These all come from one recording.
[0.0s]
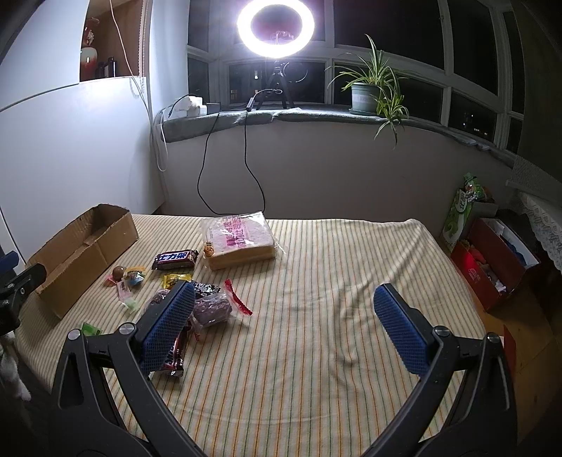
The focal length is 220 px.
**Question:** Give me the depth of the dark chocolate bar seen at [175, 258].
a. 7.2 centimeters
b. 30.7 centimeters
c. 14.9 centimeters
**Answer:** b.

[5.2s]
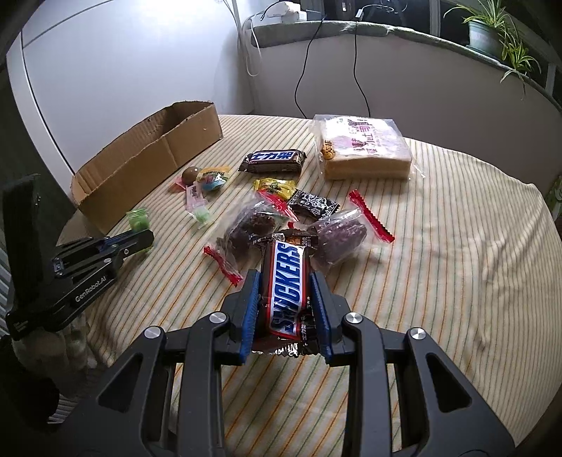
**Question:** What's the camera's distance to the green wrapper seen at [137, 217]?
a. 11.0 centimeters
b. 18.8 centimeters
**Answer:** b.

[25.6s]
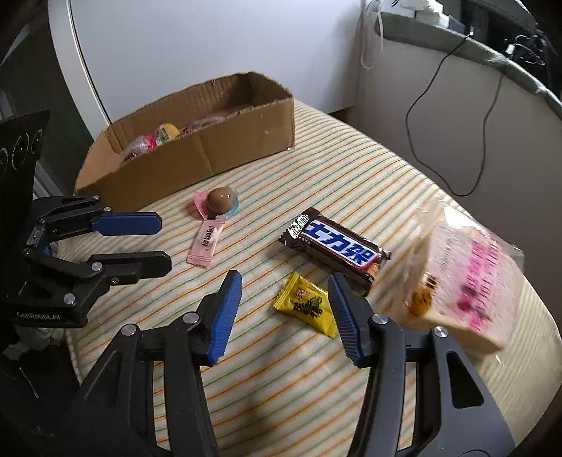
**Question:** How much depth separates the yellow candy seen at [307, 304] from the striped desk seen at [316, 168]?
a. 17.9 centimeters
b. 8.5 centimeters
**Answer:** b.

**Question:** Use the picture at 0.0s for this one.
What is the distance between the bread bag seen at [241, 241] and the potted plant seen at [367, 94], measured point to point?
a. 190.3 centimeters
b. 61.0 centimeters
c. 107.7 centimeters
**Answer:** b.

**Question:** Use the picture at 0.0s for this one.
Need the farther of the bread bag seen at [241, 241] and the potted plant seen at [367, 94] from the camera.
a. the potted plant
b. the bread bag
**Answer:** a.

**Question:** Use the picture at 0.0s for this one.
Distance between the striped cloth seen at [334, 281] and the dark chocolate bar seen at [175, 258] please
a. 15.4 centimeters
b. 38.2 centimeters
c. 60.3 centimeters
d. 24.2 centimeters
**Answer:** d.

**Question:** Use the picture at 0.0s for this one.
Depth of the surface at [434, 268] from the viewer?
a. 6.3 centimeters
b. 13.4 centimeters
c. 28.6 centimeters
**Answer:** c.

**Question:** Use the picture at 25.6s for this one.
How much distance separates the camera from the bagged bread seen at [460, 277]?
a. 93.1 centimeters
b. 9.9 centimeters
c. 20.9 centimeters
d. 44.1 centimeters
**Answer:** b.

